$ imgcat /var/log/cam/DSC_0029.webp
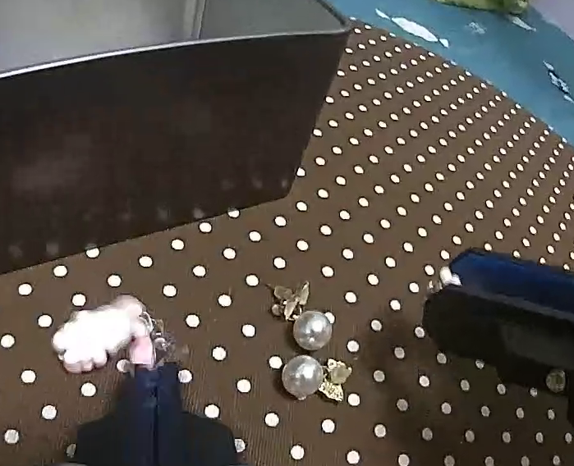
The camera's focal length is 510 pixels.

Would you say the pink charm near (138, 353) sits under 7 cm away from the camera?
No
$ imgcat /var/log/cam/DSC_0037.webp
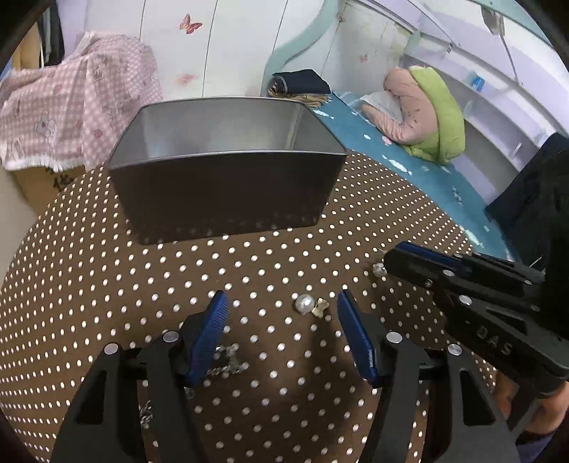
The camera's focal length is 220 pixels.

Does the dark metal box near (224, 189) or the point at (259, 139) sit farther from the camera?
point at (259, 139)
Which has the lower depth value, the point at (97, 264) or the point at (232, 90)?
point at (97, 264)
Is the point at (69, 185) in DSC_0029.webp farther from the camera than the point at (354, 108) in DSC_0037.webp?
No
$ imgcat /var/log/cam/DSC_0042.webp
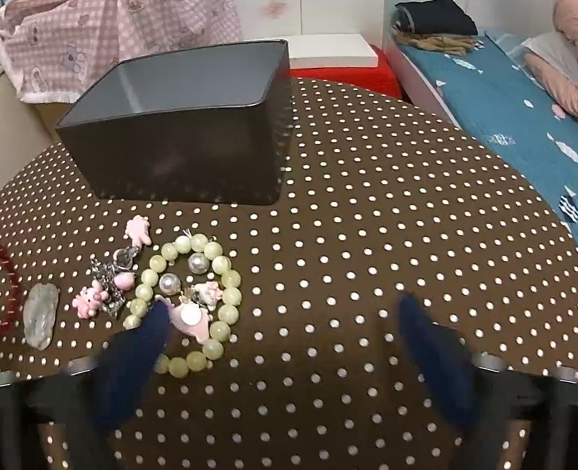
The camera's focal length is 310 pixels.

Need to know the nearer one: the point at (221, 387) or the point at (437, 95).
point at (221, 387)
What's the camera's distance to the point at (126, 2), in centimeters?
46.9
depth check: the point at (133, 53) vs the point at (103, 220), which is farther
point at (133, 53)
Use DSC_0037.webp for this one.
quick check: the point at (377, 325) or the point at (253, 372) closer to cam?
point at (377, 325)
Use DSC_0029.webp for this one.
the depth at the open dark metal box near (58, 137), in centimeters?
10.5
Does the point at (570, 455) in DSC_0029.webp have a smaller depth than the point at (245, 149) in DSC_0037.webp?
Yes
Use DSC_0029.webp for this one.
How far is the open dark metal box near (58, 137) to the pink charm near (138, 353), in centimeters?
5.8
